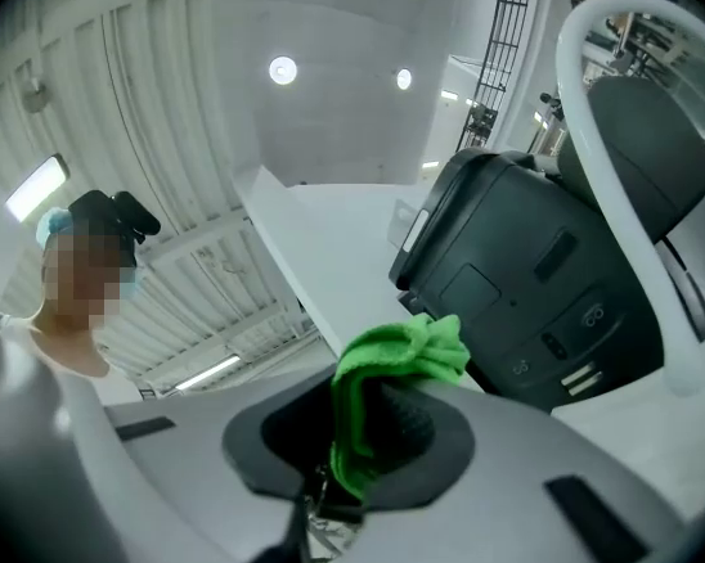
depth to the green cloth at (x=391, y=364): 85 millimetres
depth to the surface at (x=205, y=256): 1685 millimetres
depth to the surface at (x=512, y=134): 2848 millimetres
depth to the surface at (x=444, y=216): 459 millimetres
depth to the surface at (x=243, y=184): 1040 millimetres
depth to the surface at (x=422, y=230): 470 millimetres
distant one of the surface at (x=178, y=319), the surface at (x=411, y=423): the surface at (x=178, y=319)
